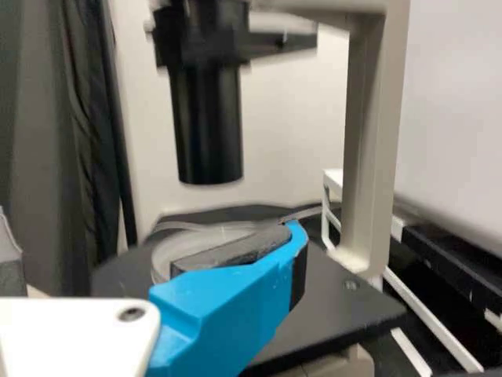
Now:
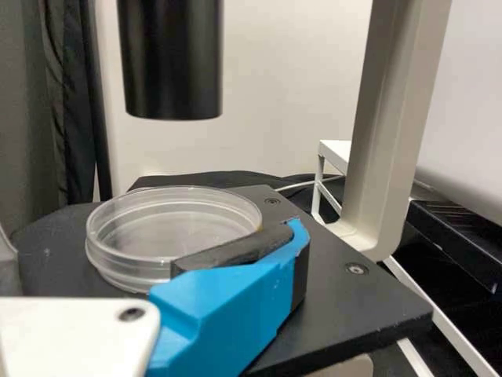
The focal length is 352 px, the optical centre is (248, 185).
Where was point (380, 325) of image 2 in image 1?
[367, 323]
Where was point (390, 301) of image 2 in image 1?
[374, 306]
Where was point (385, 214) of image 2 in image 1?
[373, 240]
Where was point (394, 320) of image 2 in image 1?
[376, 318]
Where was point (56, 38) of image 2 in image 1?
[82, 94]
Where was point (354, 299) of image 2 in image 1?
[348, 306]
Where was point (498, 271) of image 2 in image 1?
[472, 281]
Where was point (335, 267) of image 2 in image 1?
[334, 284]
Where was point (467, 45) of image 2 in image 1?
[435, 99]
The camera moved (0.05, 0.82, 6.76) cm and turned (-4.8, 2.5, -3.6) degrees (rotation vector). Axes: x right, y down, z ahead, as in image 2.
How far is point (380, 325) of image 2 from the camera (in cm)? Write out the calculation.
In image 1: (367, 323)
Lens distortion: small
Without the rotation = (367, 323) rotated by (4.8, -2.5, 3.6) degrees = (339, 295)
Shift in x = 339 - 380 = -41 px
Pixels from centre = 339 - 248 = 91 px
Depth = (focal length * move right - pixels from centre * move ahead) / shift = (352 * 0.05 - 91 * 6.76) / (-41) = (17.6 - 615.16) / (-41) = -597.56 / (-41) = 14.6 cm
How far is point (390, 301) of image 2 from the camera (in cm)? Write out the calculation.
In image 1: (374, 306)
Lens distortion: small
Without the rotation = (374, 306) rotated by (4.8, -2.5, 3.6) degrees = (347, 279)
Shift in x = 347 - 390 = -43 px
Pixels from centre = 347 - 248 = 99 px
Depth = (focal length * move right - pixels from centre * move ahead) / shift = (352 * 0.05 - 99 * 6.76) / (-43) = (17.6 - 669.24) / (-43) = -651.64 / (-43) = 15.2 cm
